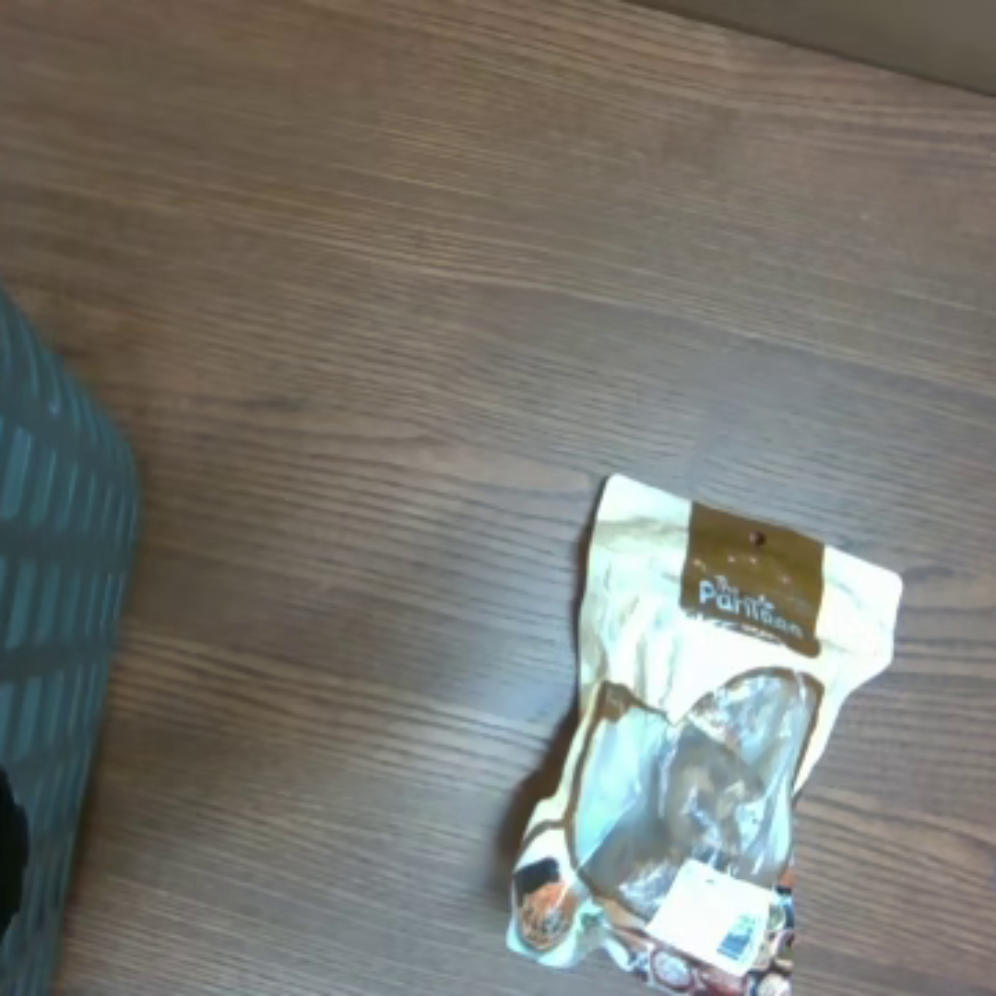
**Please say distance from gripper finger tip until the snack bag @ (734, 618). (in cm)**
33.8

